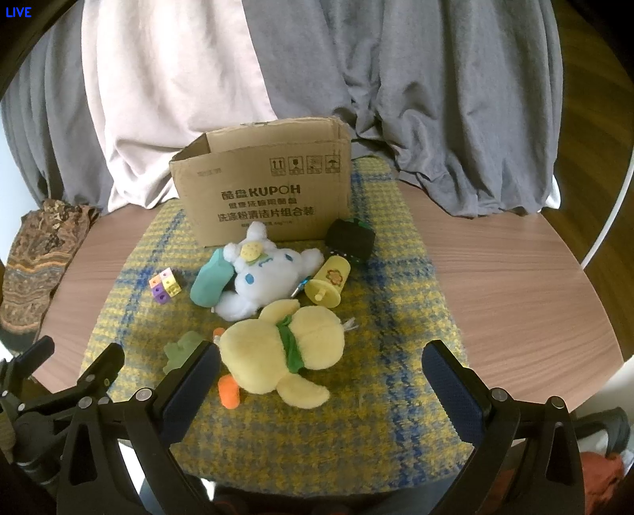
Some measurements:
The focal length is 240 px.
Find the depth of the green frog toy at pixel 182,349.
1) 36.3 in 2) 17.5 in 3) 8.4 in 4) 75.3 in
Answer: 3)
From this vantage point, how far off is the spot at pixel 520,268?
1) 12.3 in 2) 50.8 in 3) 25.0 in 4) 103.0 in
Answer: 1)
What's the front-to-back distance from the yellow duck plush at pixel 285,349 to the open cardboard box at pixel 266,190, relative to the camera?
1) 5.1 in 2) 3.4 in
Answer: 2)
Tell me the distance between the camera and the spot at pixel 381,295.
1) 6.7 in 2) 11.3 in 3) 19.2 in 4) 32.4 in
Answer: 2)
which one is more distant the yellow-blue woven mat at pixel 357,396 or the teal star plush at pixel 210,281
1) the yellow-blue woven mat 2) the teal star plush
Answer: 2)
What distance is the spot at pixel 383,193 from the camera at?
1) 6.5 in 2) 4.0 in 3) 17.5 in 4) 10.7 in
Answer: 3)
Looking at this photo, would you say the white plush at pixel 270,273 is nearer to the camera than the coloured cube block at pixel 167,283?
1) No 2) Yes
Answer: 2)
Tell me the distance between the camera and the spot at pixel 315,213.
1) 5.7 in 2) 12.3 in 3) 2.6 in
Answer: 2)
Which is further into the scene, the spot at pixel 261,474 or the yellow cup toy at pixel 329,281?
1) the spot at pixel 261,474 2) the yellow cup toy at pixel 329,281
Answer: 2)
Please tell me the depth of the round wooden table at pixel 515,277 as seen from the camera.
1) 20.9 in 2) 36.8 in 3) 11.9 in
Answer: 3)
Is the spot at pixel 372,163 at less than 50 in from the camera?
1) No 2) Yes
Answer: 2)
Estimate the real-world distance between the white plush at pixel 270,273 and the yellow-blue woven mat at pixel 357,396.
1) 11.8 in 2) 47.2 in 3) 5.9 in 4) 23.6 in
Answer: 3)
